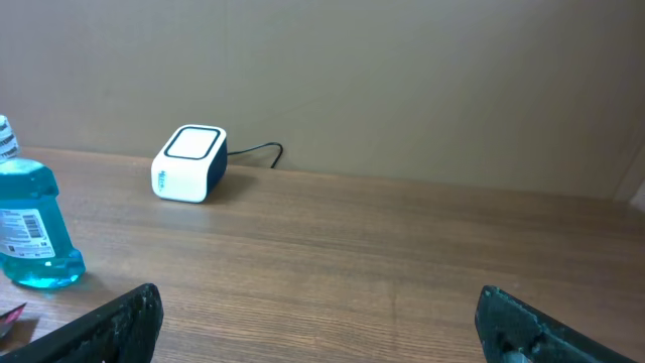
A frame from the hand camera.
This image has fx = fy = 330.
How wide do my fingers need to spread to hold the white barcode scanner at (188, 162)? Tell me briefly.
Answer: I'd put it at 11.1 centimetres.
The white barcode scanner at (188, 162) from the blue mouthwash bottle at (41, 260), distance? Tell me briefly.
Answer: ~21.8 centimetres
